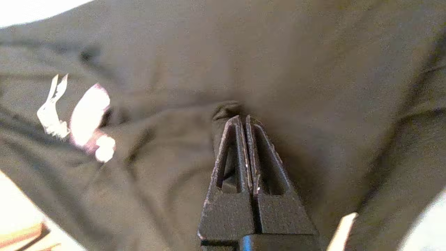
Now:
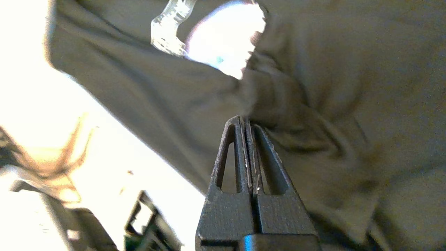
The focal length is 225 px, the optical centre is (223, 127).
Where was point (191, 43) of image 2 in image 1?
[71, 129]
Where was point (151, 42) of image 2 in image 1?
[43, 129]
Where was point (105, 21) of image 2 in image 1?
[0, 110]
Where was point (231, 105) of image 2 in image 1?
[104, 195]
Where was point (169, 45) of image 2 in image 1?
[56, 132]
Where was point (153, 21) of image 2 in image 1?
[39, 108]
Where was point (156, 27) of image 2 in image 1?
[42, 113]
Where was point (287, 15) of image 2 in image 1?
[121, 105]
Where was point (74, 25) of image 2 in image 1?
out of view
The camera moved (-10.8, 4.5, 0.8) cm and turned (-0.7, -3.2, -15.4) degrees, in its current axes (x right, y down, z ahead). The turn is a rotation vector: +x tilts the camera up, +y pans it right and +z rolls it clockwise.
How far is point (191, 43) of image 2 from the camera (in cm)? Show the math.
Same point in image 1: (71, 129)
Lens distortion: small
Without the rotation = (71, 129) rotated by (0.7, 3.2, 15.4) degrees = (93, 89)
Disparity in x = 93 - 191 = -98 px
Pixels from centre = 93 - 223 = -130 px
Depth = (focal length × move right - pixels from centre × move ahead) / disparity = (225 × (-10.8) - (-130) × 0.8) / (-98) = (-2430 - (-104)) / (-98) = -2326 / (-98) = 23.7 cm
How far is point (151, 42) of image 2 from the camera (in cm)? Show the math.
Same point in image 1: (43, 129)
Lens distortion: small
Without the rotation = (43, 129) rotated by (0.7, 3.2, 15.4) degrees = (68, 82)
Disparity in x = 68 - 151 = -83 px
Pixels from centre = 68 - 223 = -155 px
Depth = (focal length × move right - pixels from centre × move ahead) / disparity = (225 × (-10.8) - (-155) × 0.8) / (-83) = (-2430 - (-124)) / (-83) = -2306 / (-83) = 27.8 cm
